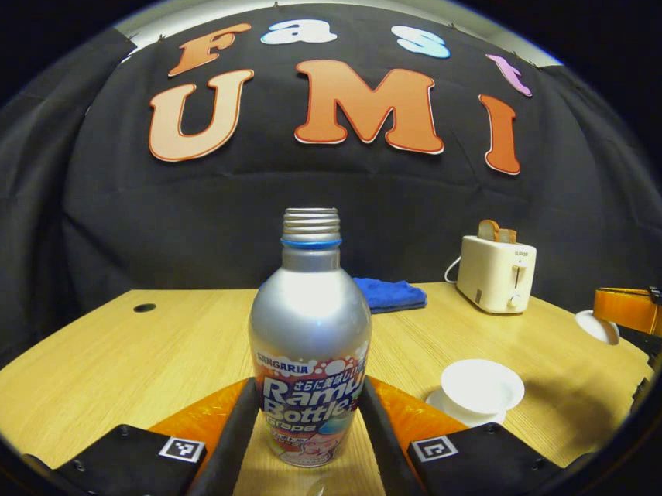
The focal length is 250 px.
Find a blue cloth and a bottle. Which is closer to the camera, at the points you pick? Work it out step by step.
Blue cloth: pixel (391, 297), depth ≈ 45.3 cm
Bottle: pixel (308, 318), depth ≈ 9.4 cm
Depths: 9.4 < 45.3
Answer: bottle
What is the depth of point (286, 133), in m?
0.46
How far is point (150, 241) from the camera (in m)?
0.54
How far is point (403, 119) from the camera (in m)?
0.44
